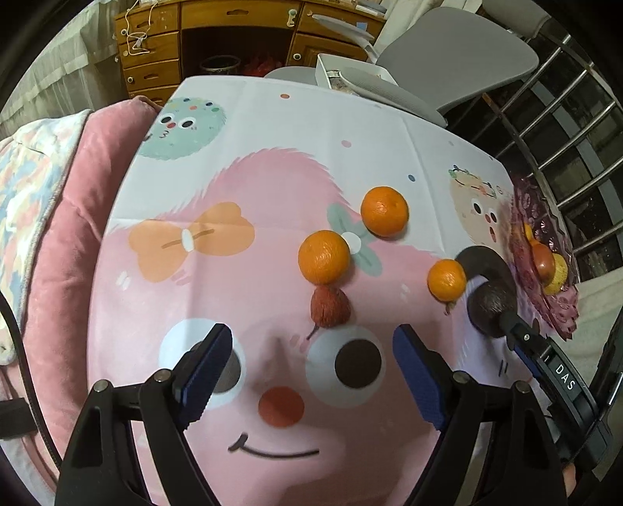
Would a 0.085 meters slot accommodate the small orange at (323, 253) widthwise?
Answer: Yep.
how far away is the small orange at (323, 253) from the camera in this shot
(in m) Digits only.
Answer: 0.163
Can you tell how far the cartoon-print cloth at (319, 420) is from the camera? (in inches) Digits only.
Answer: 6.1
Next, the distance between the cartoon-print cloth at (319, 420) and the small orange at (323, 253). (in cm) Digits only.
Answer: 12.7
